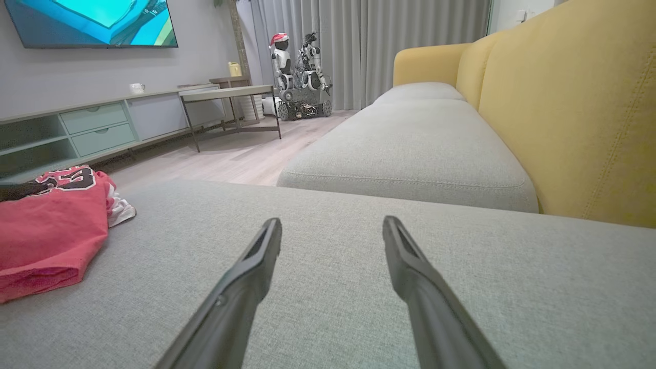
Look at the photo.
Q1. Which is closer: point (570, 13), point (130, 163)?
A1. point (570, 13)

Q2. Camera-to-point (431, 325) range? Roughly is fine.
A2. approximately 6cm

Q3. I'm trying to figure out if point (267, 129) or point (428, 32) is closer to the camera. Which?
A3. point (267, 129)

